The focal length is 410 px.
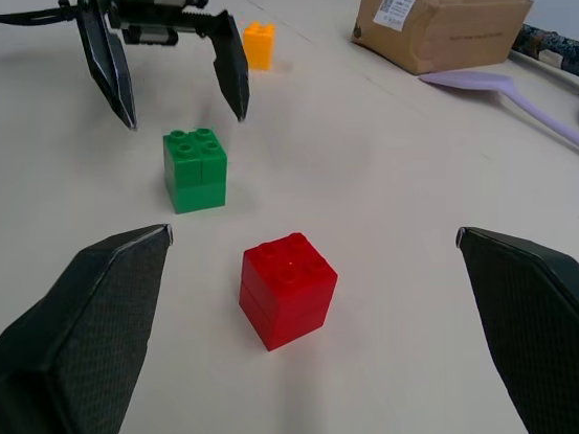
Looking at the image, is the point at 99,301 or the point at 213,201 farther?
the point at 213,201

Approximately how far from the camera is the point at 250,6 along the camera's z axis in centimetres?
63.2

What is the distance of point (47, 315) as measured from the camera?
0.060 m

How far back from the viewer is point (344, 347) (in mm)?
200

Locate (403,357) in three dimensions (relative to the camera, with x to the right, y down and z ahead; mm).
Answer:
(55, 67, 198)

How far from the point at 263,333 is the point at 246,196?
111 millimetres

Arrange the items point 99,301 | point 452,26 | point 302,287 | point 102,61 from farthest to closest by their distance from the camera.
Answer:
point 452,26 → point 102,61 → point 302,287 → point 99,301

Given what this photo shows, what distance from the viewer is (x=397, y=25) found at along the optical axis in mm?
489

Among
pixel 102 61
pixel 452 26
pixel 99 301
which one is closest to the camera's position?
pixel 99 301

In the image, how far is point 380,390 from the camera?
18.4 cm

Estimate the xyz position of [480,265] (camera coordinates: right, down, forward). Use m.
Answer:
(0.042, 0.011, 0.091)

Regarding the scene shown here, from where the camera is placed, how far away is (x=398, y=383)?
18.7 centimetres

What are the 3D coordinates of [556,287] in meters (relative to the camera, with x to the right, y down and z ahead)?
(0.043, 0.011, 0.066)

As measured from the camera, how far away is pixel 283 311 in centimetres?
17.4

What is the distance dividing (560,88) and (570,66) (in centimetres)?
3.6

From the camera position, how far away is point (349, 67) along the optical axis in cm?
49.9

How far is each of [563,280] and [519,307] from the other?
11 mm

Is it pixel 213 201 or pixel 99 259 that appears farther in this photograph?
pixel 213 201

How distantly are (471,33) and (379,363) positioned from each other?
0.467 m

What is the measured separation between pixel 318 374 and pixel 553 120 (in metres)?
0.396

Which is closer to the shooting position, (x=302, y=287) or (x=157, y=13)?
(x=302, y=287)

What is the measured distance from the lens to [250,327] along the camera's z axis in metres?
0.203

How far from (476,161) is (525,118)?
0.139 metres
